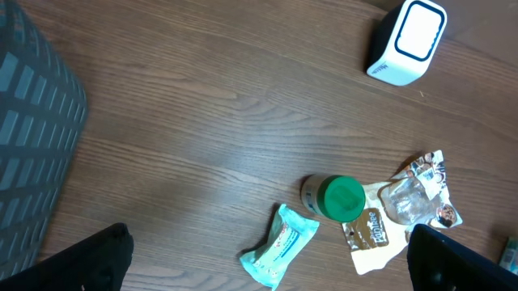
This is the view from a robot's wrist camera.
up-down alignment to the teal tissue pack, tool frame (metres; count down as positive): 0.25
axial distance tip to the dark ribbed bin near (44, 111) (metres): 0.17
required lateral move for the dark ribbed bin: left
